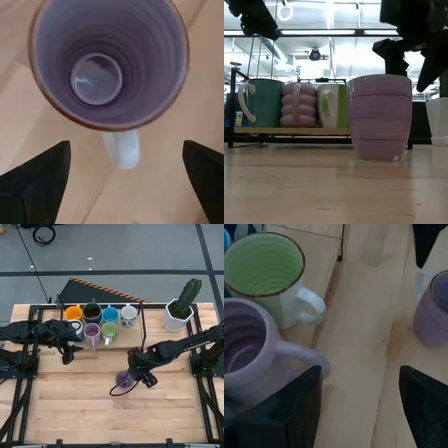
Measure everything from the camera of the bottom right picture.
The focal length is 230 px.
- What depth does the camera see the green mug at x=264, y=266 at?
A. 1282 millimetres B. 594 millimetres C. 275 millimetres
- C.
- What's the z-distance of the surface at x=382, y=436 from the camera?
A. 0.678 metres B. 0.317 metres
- B.
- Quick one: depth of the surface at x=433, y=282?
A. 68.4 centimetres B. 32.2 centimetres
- B.
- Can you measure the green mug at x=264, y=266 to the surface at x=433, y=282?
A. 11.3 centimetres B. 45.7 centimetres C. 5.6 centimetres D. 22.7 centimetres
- D.
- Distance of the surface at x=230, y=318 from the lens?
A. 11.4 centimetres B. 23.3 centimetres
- B.
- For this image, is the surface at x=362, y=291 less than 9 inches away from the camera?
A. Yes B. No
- B.
